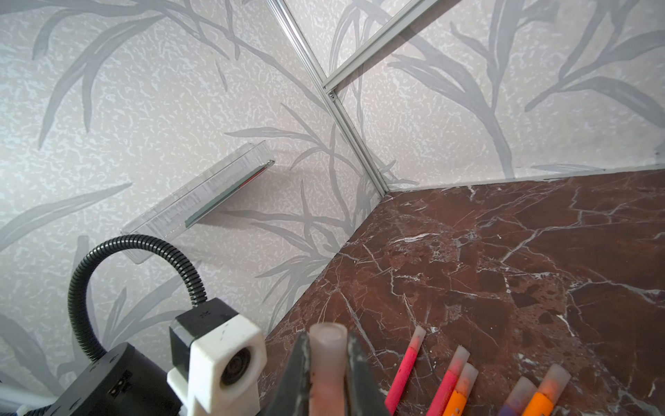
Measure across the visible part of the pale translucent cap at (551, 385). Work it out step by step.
Physical size ≈ 3.3 cm
Opposite edges: (546, 396), (562, 368)
Apparent size = √((562 - 546)² + (396 - 368)²) = 32 px
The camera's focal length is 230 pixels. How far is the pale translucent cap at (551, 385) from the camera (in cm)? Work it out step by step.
Depth = focal length × physical size / apparent size = 230 × 3.3 / 32 = 23.7 cm
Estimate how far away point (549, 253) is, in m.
0.350
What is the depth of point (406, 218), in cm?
63.8
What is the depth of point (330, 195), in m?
0.785
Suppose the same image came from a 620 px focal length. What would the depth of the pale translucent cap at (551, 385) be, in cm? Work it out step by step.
Depth = focal length × physical size / apparent size = 620 × 3.3 / 32 = 63.9 cm
